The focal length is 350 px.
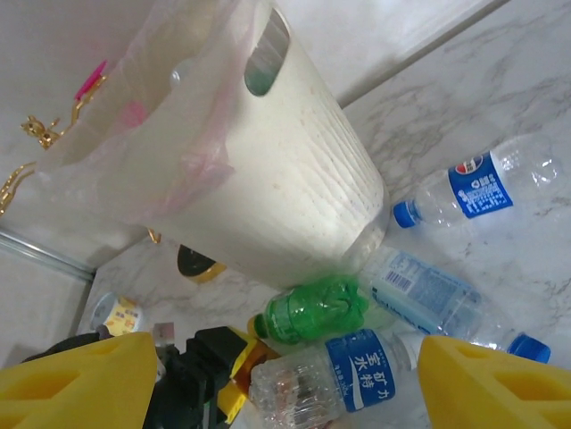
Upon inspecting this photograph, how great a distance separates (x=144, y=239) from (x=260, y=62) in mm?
689

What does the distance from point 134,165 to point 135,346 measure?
0.596 feet

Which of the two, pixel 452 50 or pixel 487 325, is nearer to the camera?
pixel 487 325

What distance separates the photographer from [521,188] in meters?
0.316

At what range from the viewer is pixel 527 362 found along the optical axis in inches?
2.91

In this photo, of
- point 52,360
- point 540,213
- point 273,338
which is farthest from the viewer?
point 273,338

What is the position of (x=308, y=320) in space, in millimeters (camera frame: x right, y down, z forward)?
(24, 109, 373)

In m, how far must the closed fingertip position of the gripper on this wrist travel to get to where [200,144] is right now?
0.185

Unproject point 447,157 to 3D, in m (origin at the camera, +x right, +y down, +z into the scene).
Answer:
(0.201, -0.074, 0.434)

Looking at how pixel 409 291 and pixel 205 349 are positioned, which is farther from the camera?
pixel 205 349

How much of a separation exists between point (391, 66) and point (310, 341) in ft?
1.541

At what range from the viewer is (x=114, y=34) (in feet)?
1.724

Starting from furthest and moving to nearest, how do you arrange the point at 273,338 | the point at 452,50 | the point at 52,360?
the point at 452,50
the point at 273,338
the point at 52,360

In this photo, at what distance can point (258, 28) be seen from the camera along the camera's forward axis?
24.8 cm

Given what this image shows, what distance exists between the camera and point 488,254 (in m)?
0.346

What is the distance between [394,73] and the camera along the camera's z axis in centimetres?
59.4

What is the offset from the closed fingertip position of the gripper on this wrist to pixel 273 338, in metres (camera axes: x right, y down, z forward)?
(-0.014, 0.104, 0.314)

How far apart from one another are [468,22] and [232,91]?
50.8cm

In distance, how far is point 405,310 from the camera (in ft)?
1.025

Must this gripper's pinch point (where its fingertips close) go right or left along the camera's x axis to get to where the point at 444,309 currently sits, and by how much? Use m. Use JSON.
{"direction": "right", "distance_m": 0.132}

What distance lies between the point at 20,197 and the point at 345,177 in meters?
0.749

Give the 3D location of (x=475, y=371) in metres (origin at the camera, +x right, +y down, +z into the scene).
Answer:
(0.038, 0.031, 0.070)

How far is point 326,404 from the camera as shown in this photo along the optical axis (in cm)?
29.9

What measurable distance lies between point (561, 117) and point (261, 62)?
330 mm

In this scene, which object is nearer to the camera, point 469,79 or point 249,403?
point 249,403

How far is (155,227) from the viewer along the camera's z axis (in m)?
0.317

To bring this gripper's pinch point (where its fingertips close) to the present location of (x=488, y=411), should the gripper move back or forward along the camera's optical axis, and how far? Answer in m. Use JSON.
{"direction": "back", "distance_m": 0.030}
